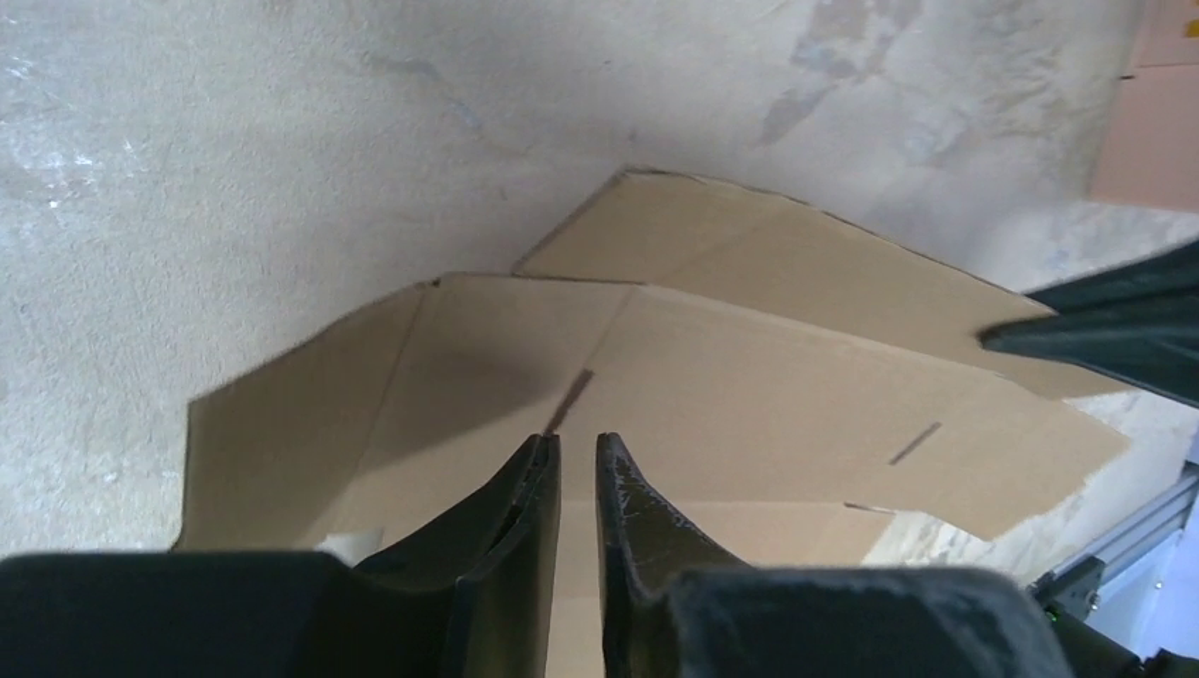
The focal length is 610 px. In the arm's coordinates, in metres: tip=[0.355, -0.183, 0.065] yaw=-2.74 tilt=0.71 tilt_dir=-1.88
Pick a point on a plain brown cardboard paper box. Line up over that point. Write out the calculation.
Plain brown cardboard paper box: at (805, 430)
Spot straight below the gripper: (525, 400)
Error right in the picture: about 0.110 m
Error up in the picture: about -0.033 m
Picture right, in the arm's axes = (cos(yaw), sin(yaw)) = (cos(-2.74), sin(-2.74)) = (-0.920, -0.391)
Picture up, in the arm's axes = (-sin(yaw), cos(yaw)) = (0.391, -0.920)
Move = error right * picture right + error up * picture up = 0.110 * (-0.920, -0.391) + (-0.033) * (0.391, -0.920) = (-0.114, -0.013) m
Target = tip + move = (0.355, -0.183) + (-0.114, -0.013) = (0.241, -0.196) m
Length of the move = sqrt((-0.114)^2 + (-0.013)^2) = 0.115 m
Lined up before the move (within 0.02 m)? 0.115 >= 0.02, so no
